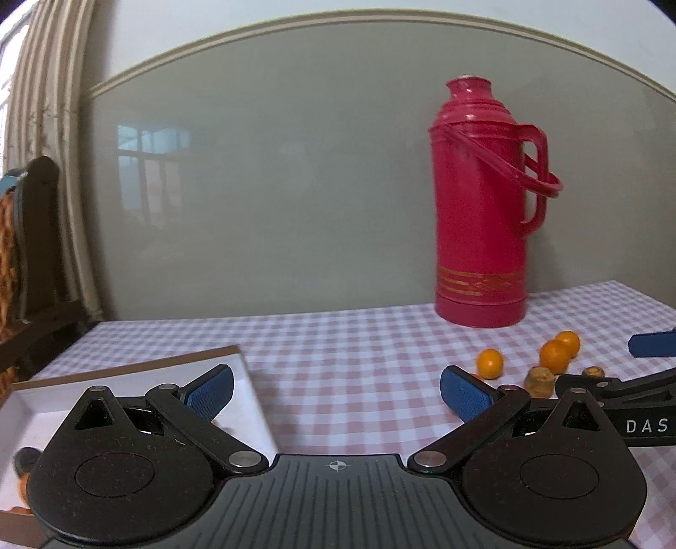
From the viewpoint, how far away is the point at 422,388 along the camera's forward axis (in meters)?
0.305

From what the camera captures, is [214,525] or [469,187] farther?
[469,187]

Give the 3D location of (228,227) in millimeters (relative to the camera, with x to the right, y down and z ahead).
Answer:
(-198, -116, 545)

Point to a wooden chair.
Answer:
[30, 237]

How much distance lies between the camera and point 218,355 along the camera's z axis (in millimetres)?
326

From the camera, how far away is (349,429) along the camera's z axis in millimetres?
259

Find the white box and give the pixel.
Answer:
[245,381]

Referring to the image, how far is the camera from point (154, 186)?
1.726ft

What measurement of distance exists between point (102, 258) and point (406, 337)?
66.0 cm

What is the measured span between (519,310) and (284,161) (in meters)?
0.451

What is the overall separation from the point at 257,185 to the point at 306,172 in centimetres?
9.1

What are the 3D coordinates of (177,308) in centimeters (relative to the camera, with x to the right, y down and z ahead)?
(-33.2, 3.5, 59.5)

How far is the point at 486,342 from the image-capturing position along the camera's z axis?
1.237 ft

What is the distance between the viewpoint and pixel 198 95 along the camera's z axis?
475 mm

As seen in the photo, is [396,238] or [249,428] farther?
[396,238]

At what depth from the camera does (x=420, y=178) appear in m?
0.507

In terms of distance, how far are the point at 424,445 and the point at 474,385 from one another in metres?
0.150

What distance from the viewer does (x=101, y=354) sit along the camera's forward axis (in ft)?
1.356

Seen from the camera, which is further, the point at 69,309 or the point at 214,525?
the point at 69,309
